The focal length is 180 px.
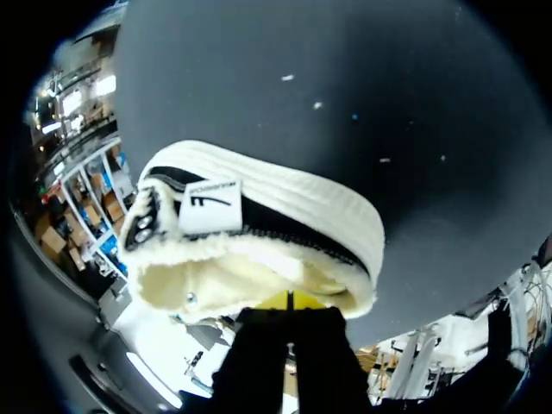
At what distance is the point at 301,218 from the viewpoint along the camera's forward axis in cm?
8.3

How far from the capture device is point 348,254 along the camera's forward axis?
7.6cm

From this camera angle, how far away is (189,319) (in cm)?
11.6

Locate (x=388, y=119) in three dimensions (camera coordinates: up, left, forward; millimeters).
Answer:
(46, -46, 64)

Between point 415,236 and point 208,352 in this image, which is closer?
point 415,236

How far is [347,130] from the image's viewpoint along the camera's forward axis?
7.8cm

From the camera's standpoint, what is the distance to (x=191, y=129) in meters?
0.130

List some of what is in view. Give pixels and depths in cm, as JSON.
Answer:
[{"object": "sneaker", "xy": [285, 216], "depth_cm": 8.6}]

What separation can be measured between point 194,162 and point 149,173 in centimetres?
6.6

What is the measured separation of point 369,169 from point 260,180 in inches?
2.36

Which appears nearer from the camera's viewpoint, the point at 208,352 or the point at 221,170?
the point at 221,170

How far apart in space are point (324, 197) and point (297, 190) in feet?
0.048

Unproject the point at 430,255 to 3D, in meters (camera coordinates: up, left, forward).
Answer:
(-0.023, -0.095, 0.091)

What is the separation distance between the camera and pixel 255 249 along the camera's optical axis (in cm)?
7.5

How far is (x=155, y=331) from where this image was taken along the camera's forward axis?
2.425 metres

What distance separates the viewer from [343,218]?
0.083m

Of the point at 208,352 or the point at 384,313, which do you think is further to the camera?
the point at 208,352

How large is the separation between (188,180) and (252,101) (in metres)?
0.067
